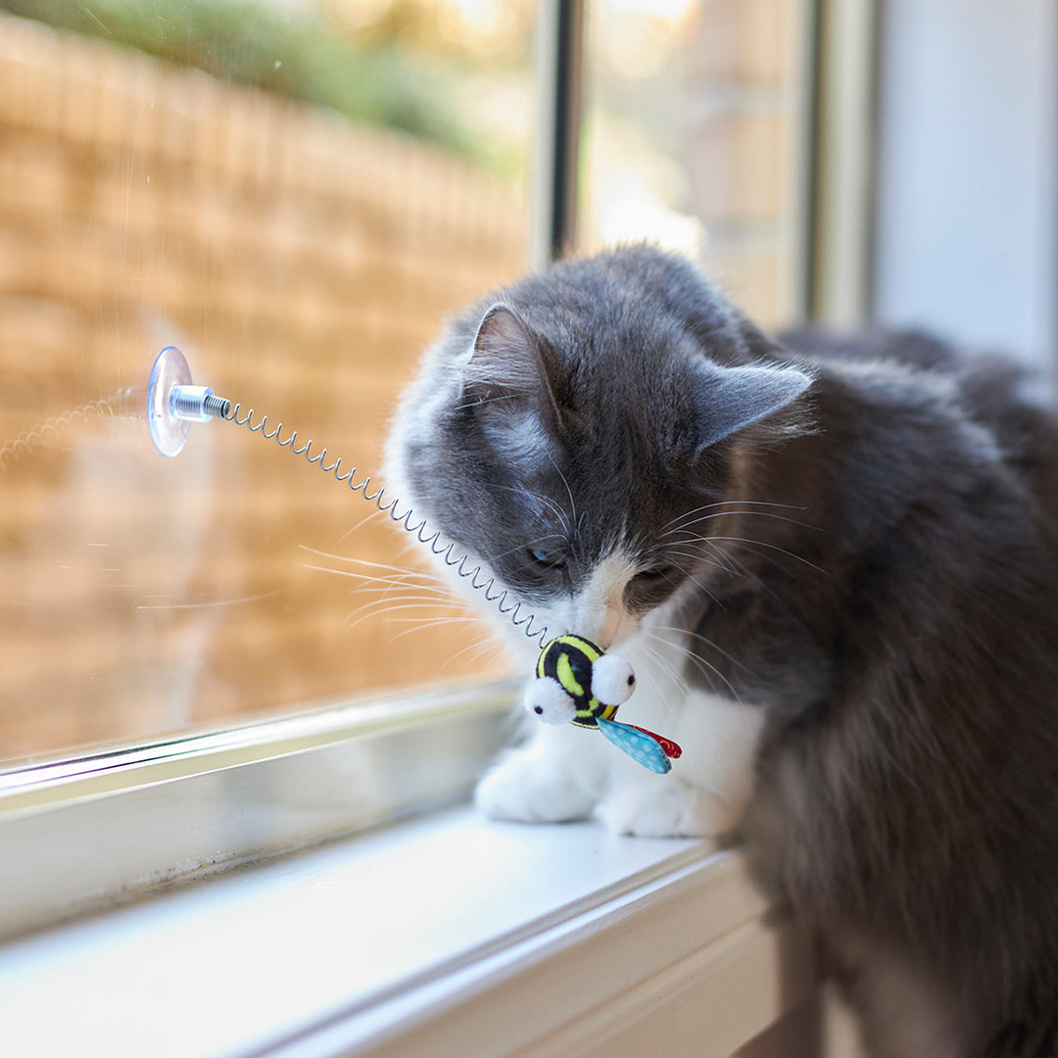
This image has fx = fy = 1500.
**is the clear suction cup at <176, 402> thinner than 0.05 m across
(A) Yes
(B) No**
(A)

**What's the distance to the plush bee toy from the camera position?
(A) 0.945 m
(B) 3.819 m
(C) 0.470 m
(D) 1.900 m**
(C)

